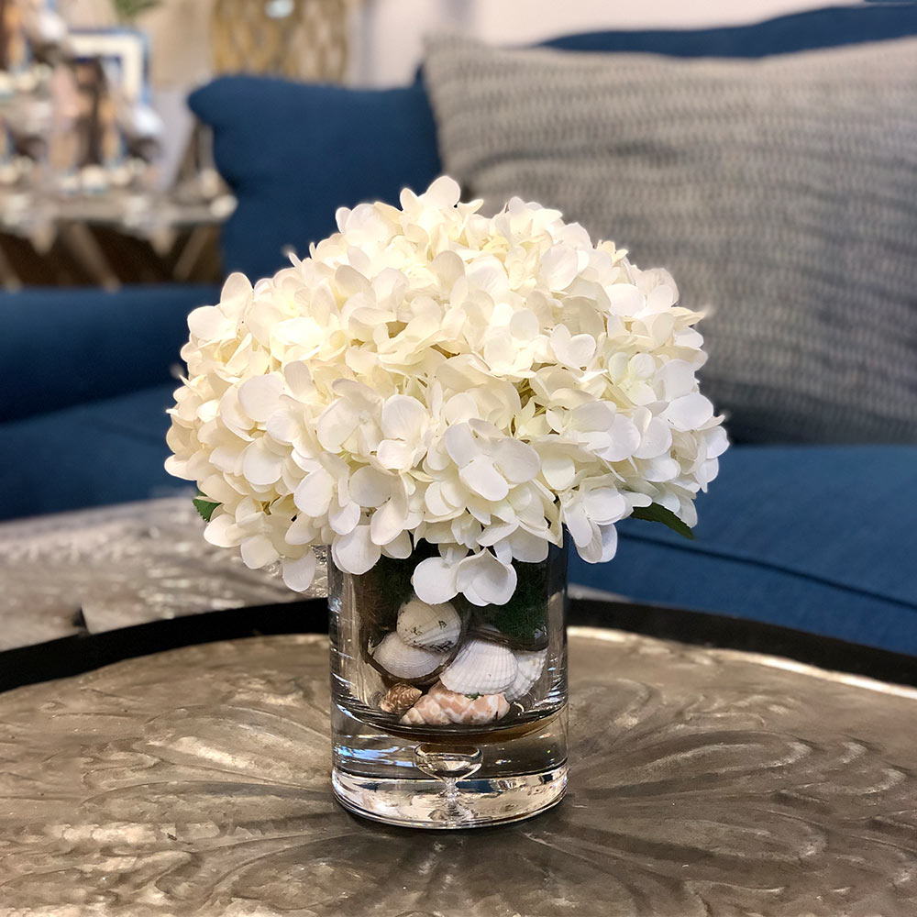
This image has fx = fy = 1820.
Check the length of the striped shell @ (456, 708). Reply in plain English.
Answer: Around 1.9 inches long.
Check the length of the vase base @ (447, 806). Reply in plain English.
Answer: Around 3.9 inches long.
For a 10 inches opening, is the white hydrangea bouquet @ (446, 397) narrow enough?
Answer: Yes
